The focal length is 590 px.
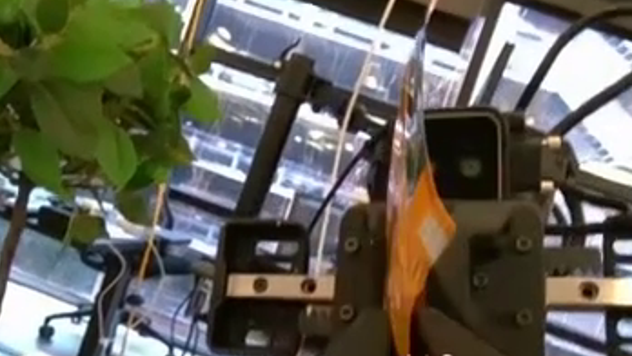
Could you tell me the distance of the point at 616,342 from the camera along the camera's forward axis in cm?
20.5

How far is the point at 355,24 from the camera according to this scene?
10.936ft

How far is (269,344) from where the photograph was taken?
24.1 cm

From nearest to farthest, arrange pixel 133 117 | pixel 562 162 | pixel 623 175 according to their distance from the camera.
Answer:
pixel 562 162
pixel 133 117
pixel 623 175

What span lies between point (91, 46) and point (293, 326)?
0.185 meters

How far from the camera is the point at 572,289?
0.206m

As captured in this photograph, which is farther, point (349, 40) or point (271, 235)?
point (349, 40)

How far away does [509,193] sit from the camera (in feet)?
0.830

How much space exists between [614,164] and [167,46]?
10.877 ft

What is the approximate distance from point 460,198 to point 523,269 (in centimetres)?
6.2

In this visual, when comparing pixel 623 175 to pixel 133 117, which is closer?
pixel 133 117

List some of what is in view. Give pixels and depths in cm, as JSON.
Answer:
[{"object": "thin orange tea sachet", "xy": [414, 240], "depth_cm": 10.5}]

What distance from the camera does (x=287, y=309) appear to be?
9.51 inches

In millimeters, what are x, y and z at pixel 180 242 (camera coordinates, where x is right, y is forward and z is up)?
(-540, 2378, -263)

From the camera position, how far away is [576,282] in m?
0.208

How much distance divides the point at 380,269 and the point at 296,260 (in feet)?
0.162

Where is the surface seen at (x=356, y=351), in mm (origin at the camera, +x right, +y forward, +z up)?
(6, 82, -25)

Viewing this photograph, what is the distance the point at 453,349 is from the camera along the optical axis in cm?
8.3
